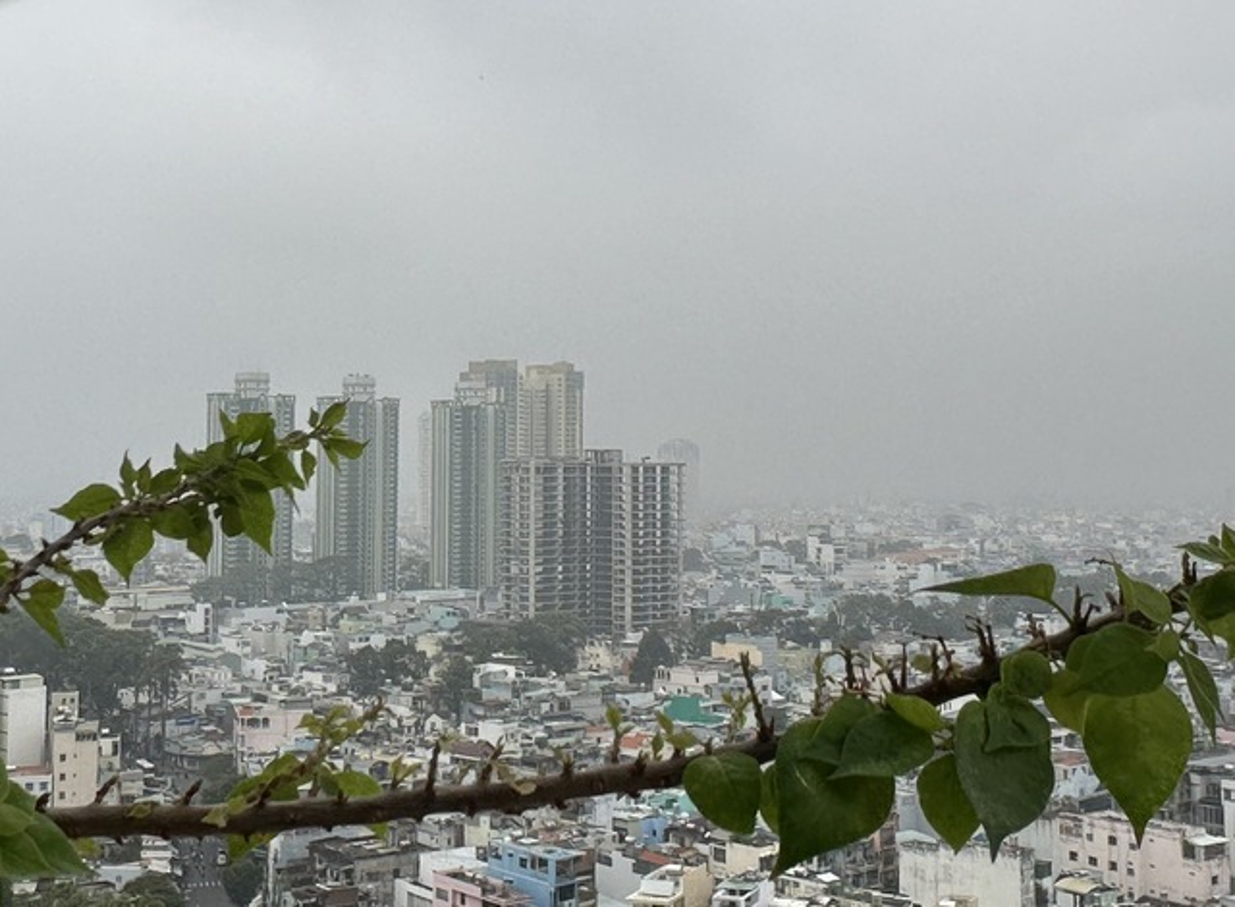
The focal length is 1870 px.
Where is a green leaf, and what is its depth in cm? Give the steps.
Position in the image: (821, 799)
Opposite edges: (790, 728), (842, 846)
Size in the image = √((842 - 790)² + (846 - 728)²) = 129 px
Real size ≈ 6.0 cm
Depth = focal length × real size / size in the image = 1870 × 6.0 / 129 = 87.0 cm
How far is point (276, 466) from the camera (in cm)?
111.0
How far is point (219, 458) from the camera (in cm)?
109.9
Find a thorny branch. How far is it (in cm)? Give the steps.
Position in the image: (494, 790)
Opposite edges: (70, 836), (1120, 620)
Size in the image = √((1120 - 70)² + (836 - 620)²) = 1072 px
Real size ≈ 56.8 cm
Depth = focal length × real size / size in the image = 1870 × 56.8 / 1072 = 99.1 cm
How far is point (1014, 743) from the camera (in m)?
0.86
